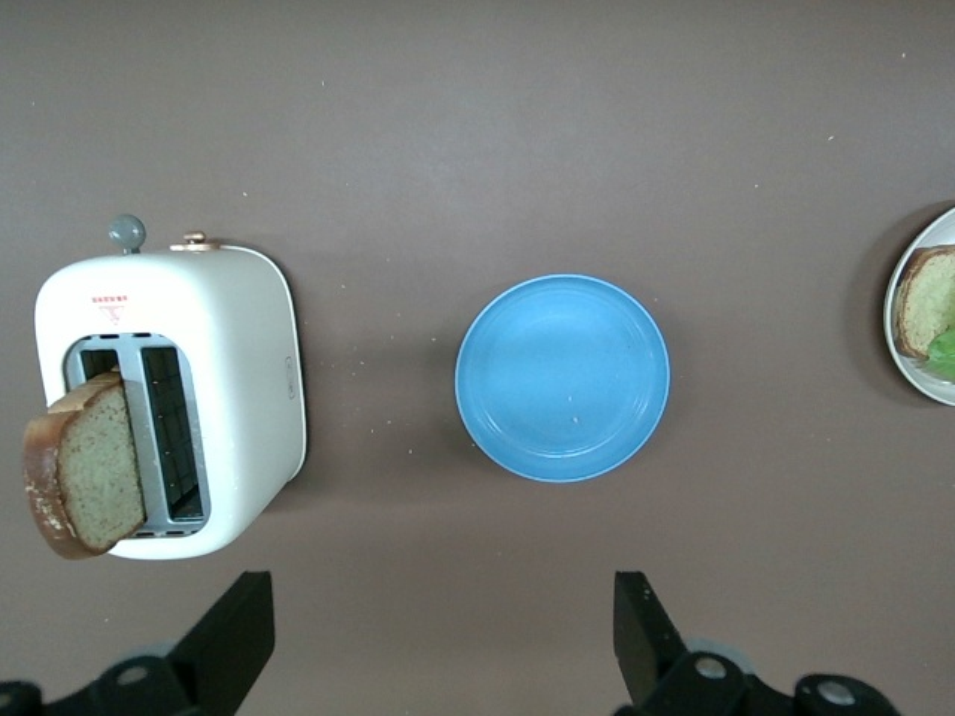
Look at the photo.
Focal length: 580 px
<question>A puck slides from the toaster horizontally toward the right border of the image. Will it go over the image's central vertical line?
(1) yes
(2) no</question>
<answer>1</answer>
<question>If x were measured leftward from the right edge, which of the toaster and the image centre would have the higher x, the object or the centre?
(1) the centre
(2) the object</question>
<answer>2</answer>
